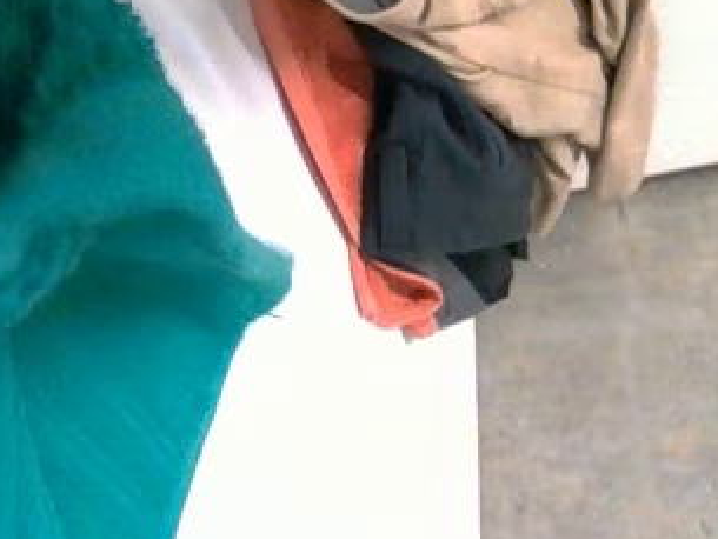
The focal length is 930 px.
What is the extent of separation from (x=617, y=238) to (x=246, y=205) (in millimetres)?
519

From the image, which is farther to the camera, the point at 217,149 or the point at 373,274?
the point at 373,274

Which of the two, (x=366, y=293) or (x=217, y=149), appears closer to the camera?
(x=217, y=149)

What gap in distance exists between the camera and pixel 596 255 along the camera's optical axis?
0.801 metres

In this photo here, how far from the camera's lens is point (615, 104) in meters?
0.629

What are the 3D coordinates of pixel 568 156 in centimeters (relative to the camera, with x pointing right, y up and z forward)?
(13.7, 7.4, 60.1)

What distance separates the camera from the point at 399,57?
44.6 centimetres

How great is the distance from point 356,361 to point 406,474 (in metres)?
0.087

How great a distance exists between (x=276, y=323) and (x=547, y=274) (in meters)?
0.477

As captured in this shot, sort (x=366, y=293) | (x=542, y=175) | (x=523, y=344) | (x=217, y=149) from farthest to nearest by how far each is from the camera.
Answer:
(x=523, y=344) > (x=542, y=175) > (x=366, y=293) > (x=217, y=149)

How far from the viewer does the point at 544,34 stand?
1.752 feet

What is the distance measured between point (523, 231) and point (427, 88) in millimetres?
137

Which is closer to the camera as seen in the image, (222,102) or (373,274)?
(222,102)

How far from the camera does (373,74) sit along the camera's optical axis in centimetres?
46.7

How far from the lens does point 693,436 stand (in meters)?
0.669

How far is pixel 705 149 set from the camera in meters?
0.789

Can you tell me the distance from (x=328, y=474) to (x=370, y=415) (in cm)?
7.2

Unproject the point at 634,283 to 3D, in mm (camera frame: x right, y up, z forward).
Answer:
(227, -11, 769)

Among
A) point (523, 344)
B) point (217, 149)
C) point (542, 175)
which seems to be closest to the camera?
point (217, 149)

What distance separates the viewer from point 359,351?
18.24 inches

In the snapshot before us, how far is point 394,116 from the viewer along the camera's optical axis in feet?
1.493

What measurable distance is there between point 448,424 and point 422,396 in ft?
0.214

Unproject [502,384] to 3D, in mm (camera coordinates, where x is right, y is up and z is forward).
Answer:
(114, -90, 751)
